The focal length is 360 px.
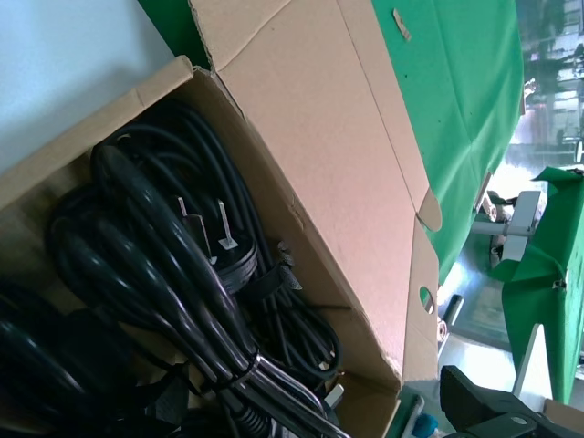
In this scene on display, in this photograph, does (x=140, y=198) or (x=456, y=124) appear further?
(x=456, y=124)

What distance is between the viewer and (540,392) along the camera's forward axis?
126.6 cm

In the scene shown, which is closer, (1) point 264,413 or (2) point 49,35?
(2) point 49,35

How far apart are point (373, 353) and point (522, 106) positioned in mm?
600

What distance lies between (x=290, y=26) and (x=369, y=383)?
238 mm

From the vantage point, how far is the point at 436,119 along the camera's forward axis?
39.4 cm

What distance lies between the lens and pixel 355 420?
0.791 feet

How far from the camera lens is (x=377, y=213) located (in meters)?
0.258

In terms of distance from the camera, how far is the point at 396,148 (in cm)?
32.3

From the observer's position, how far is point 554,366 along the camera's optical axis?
4.844ft

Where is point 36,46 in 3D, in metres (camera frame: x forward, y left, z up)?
(0.134, 0.098, 0.066)

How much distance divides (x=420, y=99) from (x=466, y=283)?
2.675 m

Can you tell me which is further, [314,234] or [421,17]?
[421,17]

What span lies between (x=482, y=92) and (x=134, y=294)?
0.522 m

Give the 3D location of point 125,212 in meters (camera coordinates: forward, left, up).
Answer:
(0.114, 0.054, 0.003)

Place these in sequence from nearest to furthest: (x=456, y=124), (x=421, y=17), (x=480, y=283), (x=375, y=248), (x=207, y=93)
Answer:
(x=207, y=93), (x=375, y=248), (x=421, y=17), (x=456, y=124), (x=480, y=283)

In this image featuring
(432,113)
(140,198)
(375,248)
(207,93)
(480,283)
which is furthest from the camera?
(480,283)

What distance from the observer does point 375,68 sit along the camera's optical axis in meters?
0.292

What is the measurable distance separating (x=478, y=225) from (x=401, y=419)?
4.082 ft

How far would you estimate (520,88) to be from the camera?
602mm

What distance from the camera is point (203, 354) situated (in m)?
0.131

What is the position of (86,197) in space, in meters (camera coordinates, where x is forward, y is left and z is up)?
(0.134, 0.078, 0.009)

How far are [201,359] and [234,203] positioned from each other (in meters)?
0.064
